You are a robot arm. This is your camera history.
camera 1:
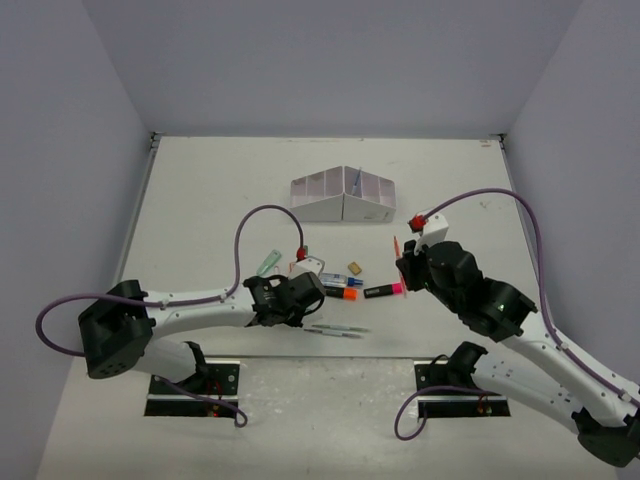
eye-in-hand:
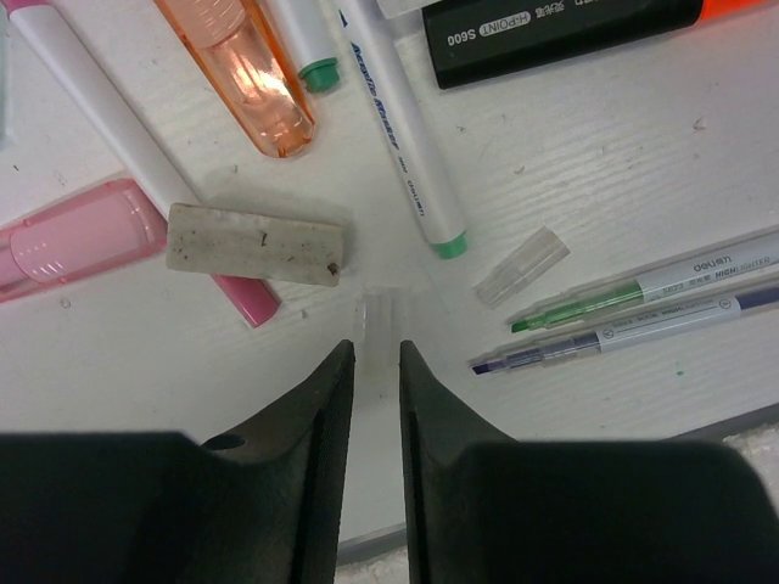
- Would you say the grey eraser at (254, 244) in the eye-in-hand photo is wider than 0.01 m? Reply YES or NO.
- YES
